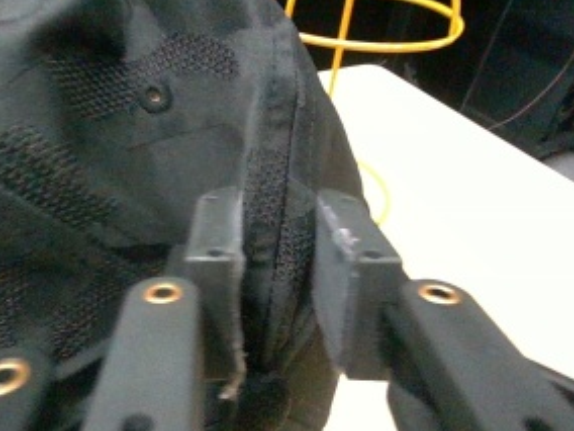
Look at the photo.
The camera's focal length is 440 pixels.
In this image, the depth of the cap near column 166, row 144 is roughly 9.8 cm.
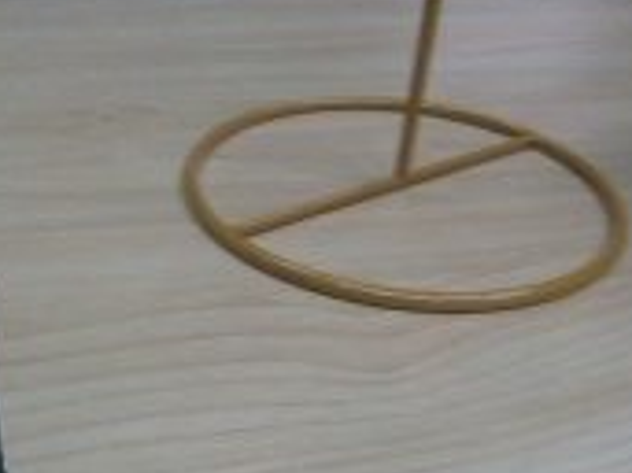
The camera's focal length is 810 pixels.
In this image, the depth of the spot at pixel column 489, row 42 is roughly 47.9 cm.
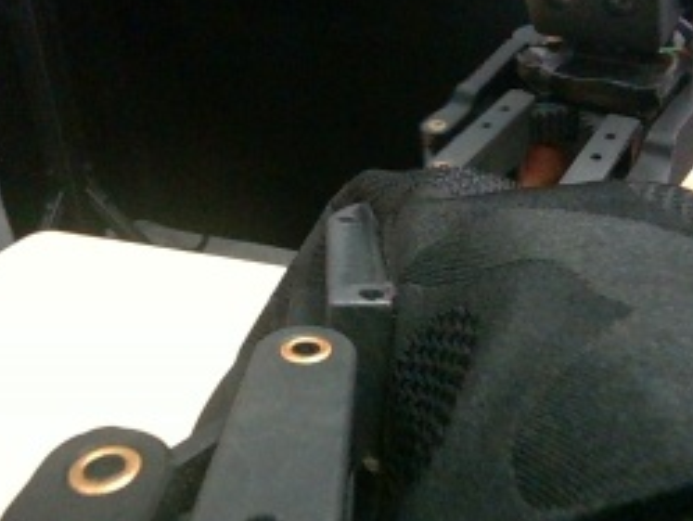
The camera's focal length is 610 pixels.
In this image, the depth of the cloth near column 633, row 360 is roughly 5.9 cm.
